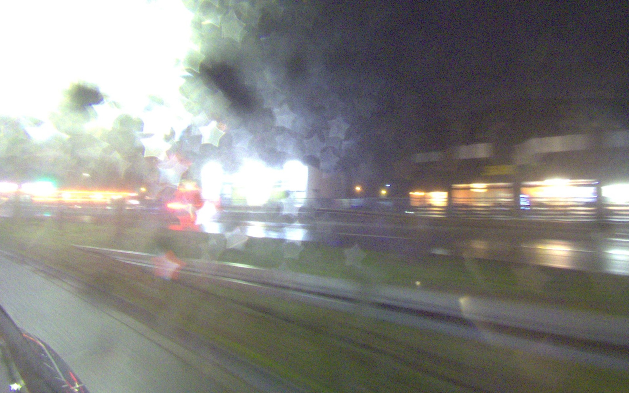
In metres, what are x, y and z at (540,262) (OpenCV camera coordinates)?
(4.67, 1.33, 6.62)

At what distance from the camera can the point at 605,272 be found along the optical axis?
17.9 ft

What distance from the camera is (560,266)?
19.8ft

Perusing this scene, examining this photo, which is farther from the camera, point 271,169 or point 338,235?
point 271,169

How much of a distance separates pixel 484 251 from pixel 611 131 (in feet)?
63.5

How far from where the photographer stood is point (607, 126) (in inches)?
799

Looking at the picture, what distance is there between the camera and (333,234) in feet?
42.0

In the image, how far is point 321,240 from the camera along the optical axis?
11.1m

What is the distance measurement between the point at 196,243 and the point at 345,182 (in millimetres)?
37465

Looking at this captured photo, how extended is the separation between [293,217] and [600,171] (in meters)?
19.4

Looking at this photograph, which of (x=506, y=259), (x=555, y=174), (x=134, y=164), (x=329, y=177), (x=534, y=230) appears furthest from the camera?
(x=329, y=177)

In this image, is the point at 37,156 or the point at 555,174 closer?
the point at 37,156

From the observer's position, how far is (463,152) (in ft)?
81.3

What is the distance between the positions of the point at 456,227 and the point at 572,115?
14.9m

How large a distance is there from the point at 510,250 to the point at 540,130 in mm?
17960

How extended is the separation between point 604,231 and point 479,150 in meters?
13.8

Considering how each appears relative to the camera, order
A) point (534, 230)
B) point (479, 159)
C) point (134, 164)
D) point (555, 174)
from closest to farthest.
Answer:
point (534, 230) → point (134, 164) → point (555, 174) → point (479, 159)

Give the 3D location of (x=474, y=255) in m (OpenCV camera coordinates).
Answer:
(3.93, 1.40, 7.79)

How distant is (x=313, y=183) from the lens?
1525 inches

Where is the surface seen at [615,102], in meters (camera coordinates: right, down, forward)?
(18.82, -5.53, 20.11)

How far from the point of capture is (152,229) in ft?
47.0

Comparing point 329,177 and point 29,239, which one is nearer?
point 29,239

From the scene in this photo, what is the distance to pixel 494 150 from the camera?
23.6 meters
